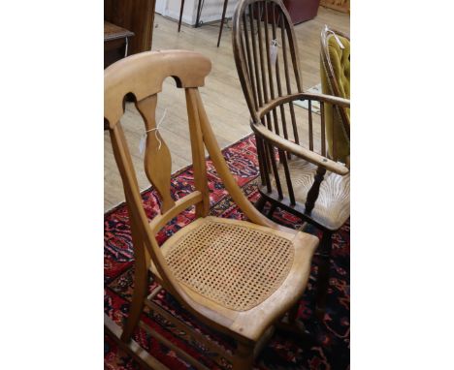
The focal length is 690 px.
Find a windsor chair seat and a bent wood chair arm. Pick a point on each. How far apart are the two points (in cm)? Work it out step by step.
Windsor chair seat: pixel (327, 194), depth ≈ 246.2 cm
Bent wood chair arm: pixel (299, 150), depth ≈ 219.7 cm
Offset across the image ≈ 19.1 cm
Depth offset = 246.2 − 219.7 = 26.5 cm
Straight-line distance = √(offset across the image² + depth offset²) = √(19.1² + 26.5²) = 32.7 cm
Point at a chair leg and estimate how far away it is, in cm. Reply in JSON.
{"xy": [323, 274], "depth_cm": 242.0}
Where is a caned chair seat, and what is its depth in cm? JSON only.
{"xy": [240, 270], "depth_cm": 207.4}
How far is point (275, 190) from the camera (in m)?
2.447
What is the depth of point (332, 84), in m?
2.588
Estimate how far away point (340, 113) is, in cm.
260.3
